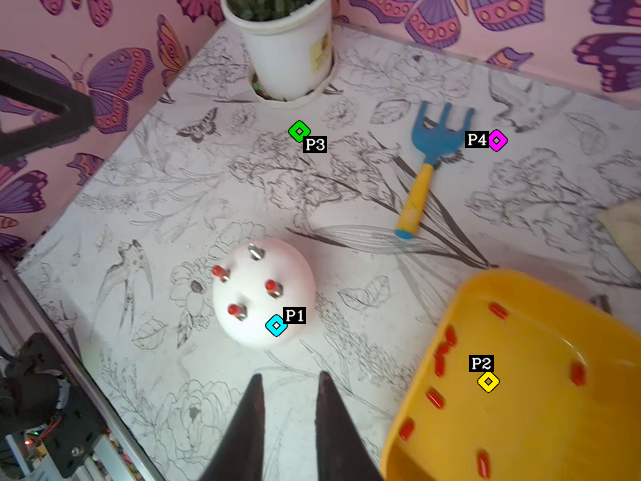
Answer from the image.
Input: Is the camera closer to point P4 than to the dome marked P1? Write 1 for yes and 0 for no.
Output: 0
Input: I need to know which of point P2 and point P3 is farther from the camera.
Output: point P3
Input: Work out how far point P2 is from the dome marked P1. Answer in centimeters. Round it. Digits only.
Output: 24
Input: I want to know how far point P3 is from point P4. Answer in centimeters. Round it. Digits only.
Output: 29
